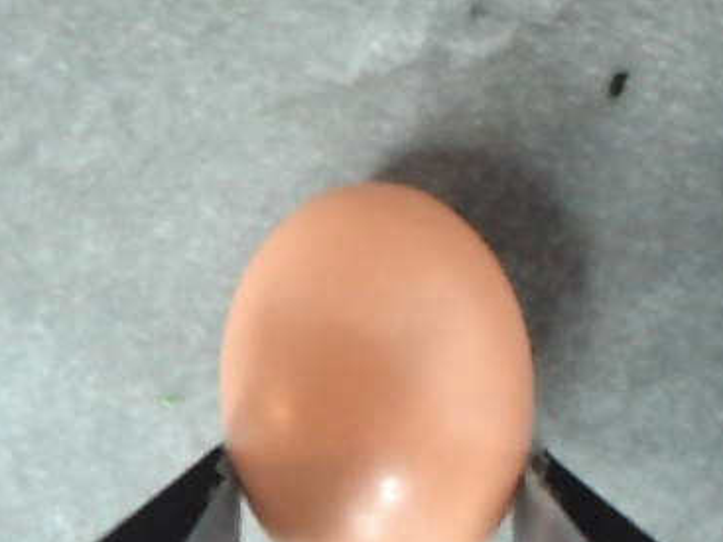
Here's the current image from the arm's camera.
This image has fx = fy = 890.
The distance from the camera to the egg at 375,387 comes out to 0.107 m.
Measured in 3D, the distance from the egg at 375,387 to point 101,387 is 0.065 m.
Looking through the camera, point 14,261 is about 0.153 m away.
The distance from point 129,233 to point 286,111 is 0.034 m.
